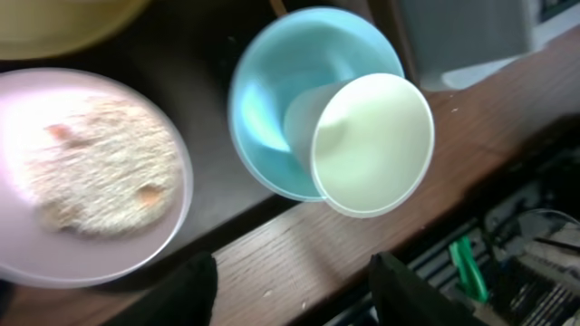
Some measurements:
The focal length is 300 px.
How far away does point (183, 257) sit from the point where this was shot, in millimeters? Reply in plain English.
As far as I can tell, point (183, 257) is 228 mm from the camera.
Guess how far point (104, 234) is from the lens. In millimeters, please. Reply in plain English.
The scene depth at point (104, 234) is 195 mm.
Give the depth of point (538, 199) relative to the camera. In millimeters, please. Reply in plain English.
Along the camera's viewing axis, point (538, 199) is 305 mm out.
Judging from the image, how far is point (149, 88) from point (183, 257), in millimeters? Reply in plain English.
distance from point (149, 88) to point (183, 257) is roughly 128 mm
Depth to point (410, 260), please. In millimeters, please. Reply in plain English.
The z-distance from the camera to point (410, 260) is 288 mm.
